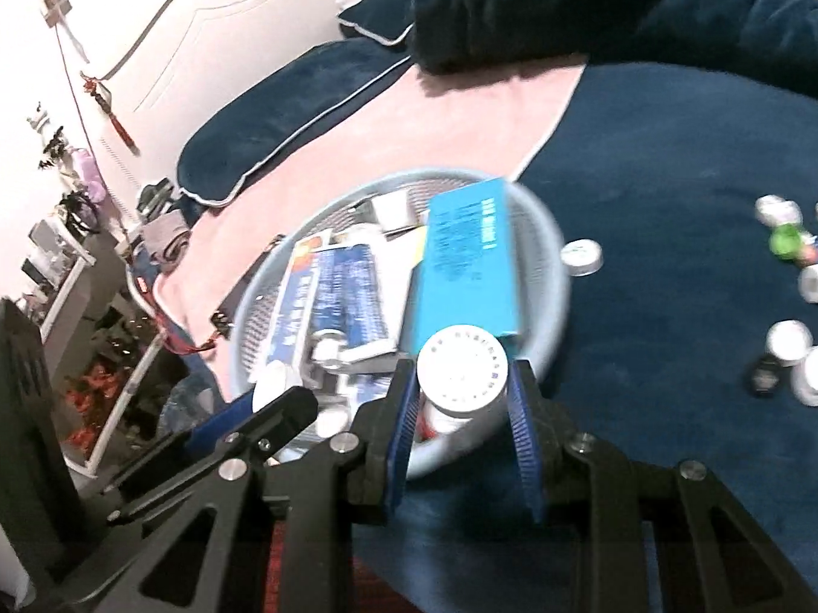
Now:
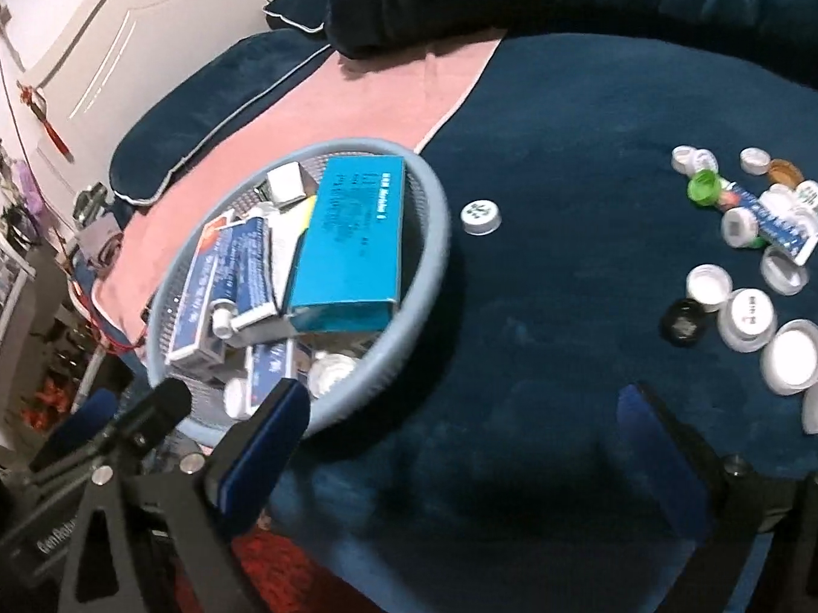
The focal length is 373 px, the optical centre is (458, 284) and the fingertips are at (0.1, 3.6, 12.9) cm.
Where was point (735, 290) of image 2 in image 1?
[813, 347]
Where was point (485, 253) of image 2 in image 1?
[584, 295]
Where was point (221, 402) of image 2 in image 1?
[314, 426]
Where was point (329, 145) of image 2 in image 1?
[427, 170]
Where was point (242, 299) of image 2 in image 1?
[354, 332]
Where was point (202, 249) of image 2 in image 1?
[294, 268]
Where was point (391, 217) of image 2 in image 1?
[501, 252]
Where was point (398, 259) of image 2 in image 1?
[515, 296]
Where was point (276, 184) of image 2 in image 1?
[381, 209]
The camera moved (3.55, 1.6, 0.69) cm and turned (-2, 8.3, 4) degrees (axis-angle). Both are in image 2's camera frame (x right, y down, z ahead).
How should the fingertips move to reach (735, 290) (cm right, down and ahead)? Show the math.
In image 1: (813, 347)
Lens distortion: too large to triangulate
Depth by eye ≈ 18.8 cm
Right of the camera ≈ 17.6 cm
Down from the camera ≈ 0.4 cm
From the fingertips = (right, down, depth) - fingertips = (17.6, 0.4, 18.8) - (0.1, 3.6, 12.9) = (17.5, -3.2, 5.9) cm
Would the fingertips close on that exact spot? no
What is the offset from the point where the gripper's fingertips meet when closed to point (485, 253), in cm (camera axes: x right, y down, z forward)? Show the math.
In image 1: (584, 295)
Lens distortion: too large to triangulate
Depth by eye ≈ 28.0 cm
Right of the camera = (x - centre x) · depth / focal length = (485 - 458) · 28.0 / 373 = 2.0 cm
Down from the camera = (y - centre y) · depth / focal length = (253 - 284) · 28.0 / 373 = -2.3 cm
From the fingertips = (right, down, depth) - fingertips = (2.0, -2.3, 28.0) - (0.1, 3.6, 12.9) = (1.9, -5.9, 15.1) cm
Would the fingertips close on that exact spot? no
